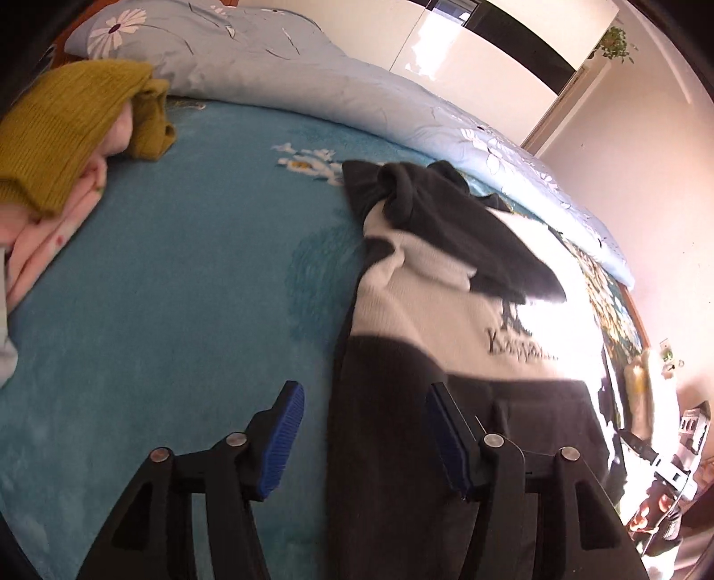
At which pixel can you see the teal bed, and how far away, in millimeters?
[178, 290], 160 millimeters

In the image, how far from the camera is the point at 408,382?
0.489 ft

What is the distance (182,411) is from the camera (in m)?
0.123

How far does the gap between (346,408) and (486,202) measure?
0.359 metres

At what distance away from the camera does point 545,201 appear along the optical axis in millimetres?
511

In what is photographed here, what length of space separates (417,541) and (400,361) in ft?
0.356

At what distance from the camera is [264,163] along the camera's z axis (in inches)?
10.86

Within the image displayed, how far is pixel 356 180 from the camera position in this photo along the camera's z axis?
0.278 m

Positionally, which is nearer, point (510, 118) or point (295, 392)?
point (295, 392)

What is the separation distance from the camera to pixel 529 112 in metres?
1.194

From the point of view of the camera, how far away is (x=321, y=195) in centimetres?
27.4

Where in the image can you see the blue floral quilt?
(312, 76)

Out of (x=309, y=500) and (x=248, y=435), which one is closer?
(x=248, y=435)

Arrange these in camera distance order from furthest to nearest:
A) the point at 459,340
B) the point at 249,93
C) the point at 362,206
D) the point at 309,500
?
1. the point at 249,93
2. the point at 362,206
3. the point at 459,340
4. the point at 309,500

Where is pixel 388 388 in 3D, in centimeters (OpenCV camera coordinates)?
(1.5, 4.1, 14.9)

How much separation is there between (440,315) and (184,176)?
0.965 ft

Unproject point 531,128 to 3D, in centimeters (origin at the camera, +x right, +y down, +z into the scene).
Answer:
(117.7, -128.6, 128.8)

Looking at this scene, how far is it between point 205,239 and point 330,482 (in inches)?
7.80

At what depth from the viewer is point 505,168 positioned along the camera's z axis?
1.537ft
